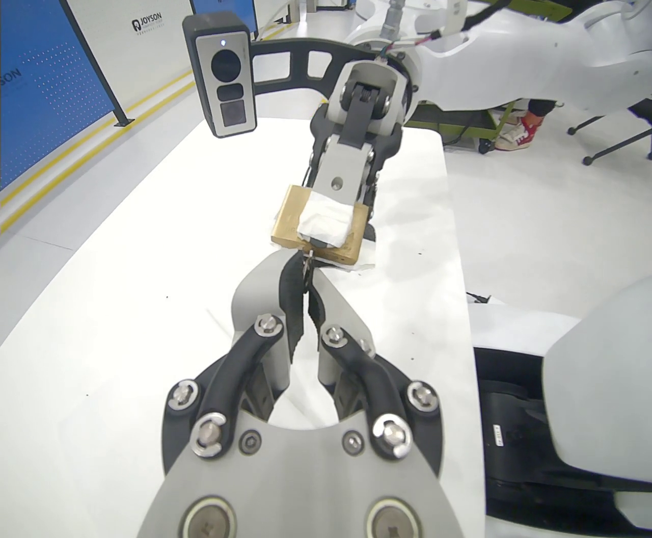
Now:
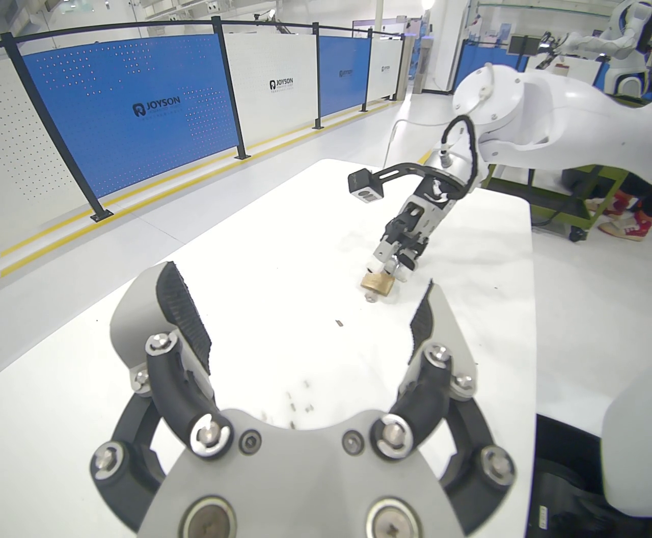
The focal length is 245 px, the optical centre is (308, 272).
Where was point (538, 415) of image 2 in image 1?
[475, 349]
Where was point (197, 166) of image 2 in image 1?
[69, 148]
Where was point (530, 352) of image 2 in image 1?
[463, 324]
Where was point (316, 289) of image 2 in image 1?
[219, 312]
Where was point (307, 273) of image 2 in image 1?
[205, 292]
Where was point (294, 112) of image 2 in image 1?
[174, 54]
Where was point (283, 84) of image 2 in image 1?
[151, 22]
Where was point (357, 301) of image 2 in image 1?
hidden
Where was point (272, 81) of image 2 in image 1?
[135, 21]
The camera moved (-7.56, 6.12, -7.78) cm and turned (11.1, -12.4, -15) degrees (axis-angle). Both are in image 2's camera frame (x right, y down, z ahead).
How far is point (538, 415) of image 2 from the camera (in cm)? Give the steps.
Match in image 1: (475, 349)
Lens distortion: too large to triangulate
Estimated depth ≈ 46.3 cm
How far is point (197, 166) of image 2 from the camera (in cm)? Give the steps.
Match in image 1: (69, 148)
Lens distortion: too large to triangulate
Estimated depth ≈ 228.5 cm
